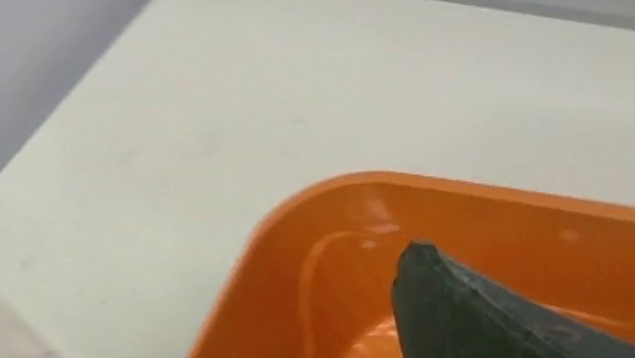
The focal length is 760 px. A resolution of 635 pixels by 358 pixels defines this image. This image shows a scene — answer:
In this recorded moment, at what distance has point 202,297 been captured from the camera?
0.659 metres

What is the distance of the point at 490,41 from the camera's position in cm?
70.7

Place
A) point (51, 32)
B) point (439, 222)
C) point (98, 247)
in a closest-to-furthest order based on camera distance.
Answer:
1. point (439, 222)
2. point (98, 247)
3. point (51, 32)

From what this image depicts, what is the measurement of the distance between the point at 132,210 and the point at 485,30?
1.240 feet

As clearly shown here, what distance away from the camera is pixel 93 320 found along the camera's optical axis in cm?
68.7

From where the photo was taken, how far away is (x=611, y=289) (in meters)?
0.443

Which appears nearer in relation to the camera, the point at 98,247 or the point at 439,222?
the point at 439,222

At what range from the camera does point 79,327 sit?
27.12 inches

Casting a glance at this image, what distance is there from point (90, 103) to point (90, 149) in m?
0.078

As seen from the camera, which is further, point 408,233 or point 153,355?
point 153,355

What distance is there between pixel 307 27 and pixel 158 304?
33.7cm

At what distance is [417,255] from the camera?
0.468 feet

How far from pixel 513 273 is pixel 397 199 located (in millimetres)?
87

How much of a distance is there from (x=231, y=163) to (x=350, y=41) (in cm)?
17.4

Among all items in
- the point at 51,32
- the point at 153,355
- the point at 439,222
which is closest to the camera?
the point at 439,222

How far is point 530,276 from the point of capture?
475 millimetres

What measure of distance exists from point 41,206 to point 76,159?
0.068 meters

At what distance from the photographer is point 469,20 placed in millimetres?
732

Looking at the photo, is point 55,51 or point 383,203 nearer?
point 383,203

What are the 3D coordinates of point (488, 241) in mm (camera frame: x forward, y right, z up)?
(461, 95, -36)

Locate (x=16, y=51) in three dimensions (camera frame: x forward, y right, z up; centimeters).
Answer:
(90.7, -38.1, 16.2)

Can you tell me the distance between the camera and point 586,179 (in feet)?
1.946

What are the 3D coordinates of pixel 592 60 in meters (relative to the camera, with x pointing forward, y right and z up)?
(0.655, 0.215, 0.096)
